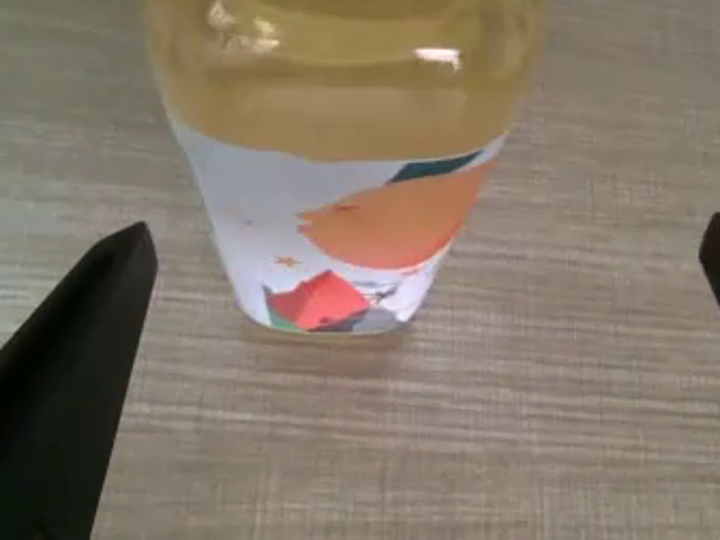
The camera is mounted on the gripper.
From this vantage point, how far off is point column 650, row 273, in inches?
9.1

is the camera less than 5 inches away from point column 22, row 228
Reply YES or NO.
NO.

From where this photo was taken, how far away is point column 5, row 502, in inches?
2.8

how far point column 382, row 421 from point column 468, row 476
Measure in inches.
1.2

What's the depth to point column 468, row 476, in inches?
8.0

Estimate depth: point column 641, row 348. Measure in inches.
8.8

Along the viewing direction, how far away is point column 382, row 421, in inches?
8.2

